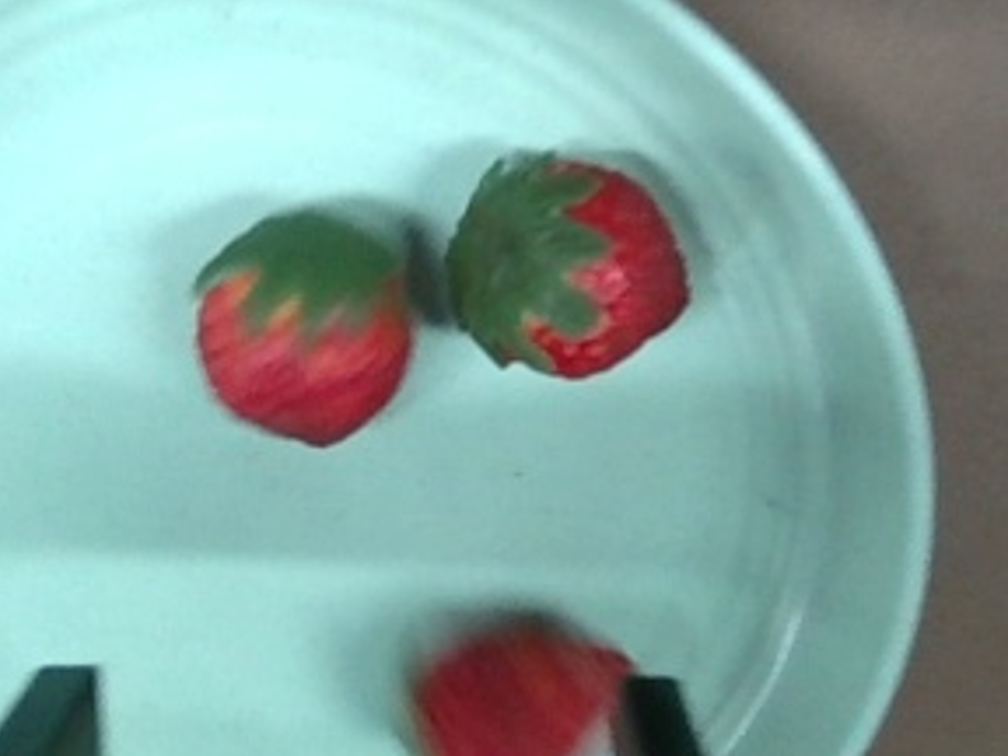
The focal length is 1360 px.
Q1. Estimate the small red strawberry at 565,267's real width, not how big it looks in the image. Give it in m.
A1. 0.033 metres

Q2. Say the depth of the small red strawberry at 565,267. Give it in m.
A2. 0.180 metres

